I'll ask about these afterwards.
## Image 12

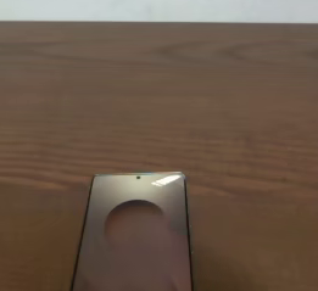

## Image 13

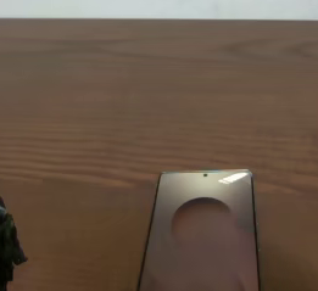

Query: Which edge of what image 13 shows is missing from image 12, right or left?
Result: left
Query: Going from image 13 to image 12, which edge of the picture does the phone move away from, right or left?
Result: right
